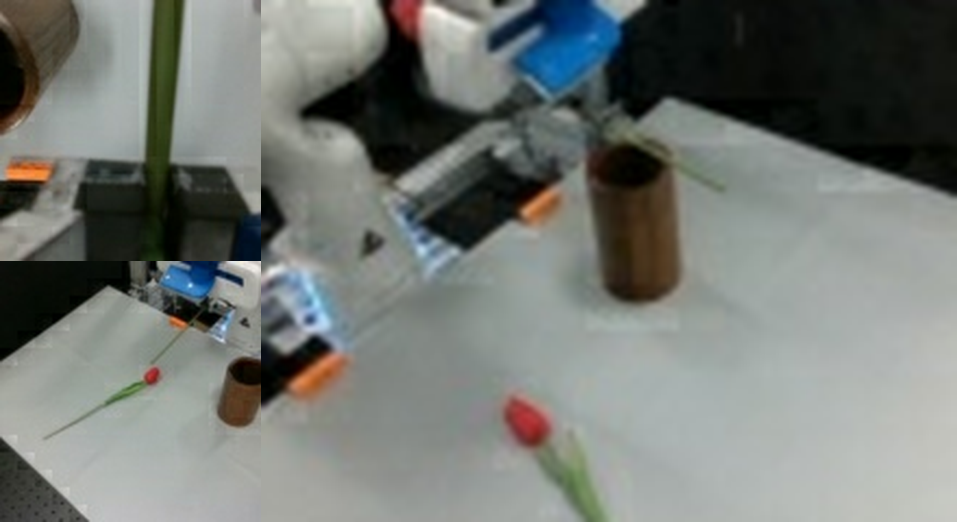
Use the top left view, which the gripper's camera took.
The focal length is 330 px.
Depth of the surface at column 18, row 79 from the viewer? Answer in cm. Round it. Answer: 29 cm
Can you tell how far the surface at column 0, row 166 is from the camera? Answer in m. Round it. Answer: 0.41 m
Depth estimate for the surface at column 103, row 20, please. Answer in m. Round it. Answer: 0.32 m
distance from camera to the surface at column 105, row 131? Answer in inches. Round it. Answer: 15 in
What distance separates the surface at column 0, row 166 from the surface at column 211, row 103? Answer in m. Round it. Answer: 0.26 m
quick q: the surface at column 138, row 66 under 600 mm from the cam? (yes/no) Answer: yes
